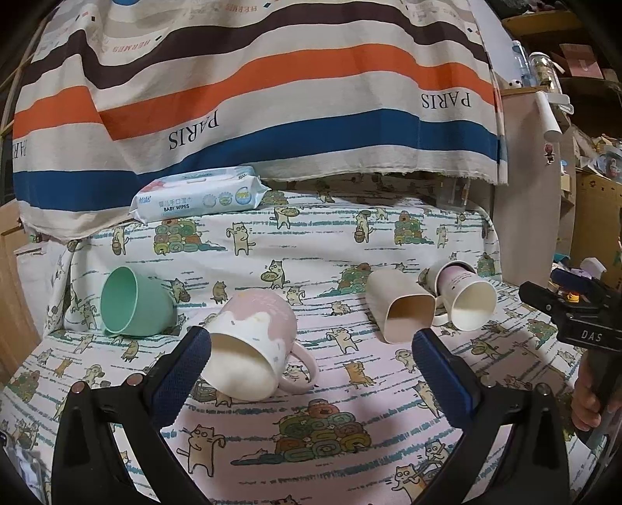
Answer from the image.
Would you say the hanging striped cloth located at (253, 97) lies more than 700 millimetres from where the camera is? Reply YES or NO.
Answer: NO.
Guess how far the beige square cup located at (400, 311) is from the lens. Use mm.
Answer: 324
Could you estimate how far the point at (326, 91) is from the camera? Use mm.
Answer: 337
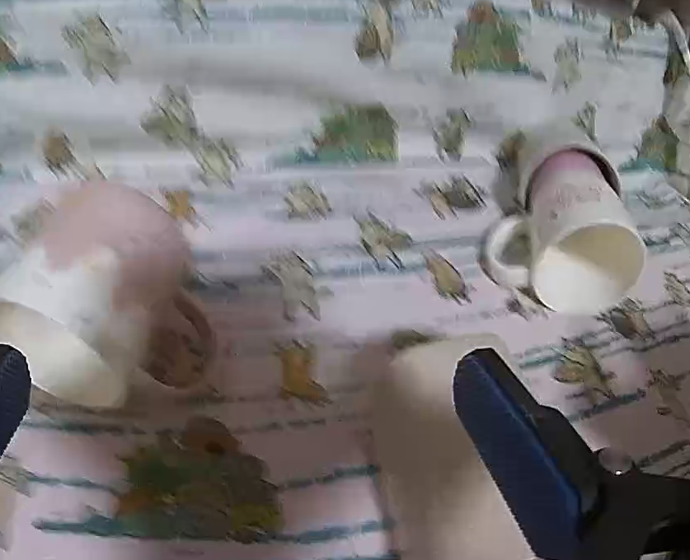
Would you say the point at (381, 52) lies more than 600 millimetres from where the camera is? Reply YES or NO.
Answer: NO.
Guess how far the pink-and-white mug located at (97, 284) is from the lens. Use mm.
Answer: 192
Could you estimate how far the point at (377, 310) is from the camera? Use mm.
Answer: 310
